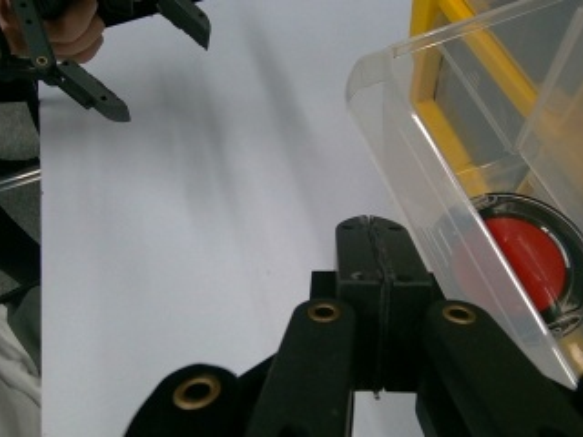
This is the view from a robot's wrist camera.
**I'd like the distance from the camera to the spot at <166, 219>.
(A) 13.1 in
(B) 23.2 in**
(A) 13.1 in

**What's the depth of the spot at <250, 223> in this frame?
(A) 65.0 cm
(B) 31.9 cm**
(B) 31.9 cm

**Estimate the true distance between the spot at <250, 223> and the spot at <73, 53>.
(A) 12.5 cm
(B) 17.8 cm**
(B) 17.8 cm

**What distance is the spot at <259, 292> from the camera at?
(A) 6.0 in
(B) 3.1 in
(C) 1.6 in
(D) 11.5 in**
(D) 11.5 in

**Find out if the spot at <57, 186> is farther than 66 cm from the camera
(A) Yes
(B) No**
(B) No

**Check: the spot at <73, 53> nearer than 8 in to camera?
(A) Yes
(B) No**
(B) No

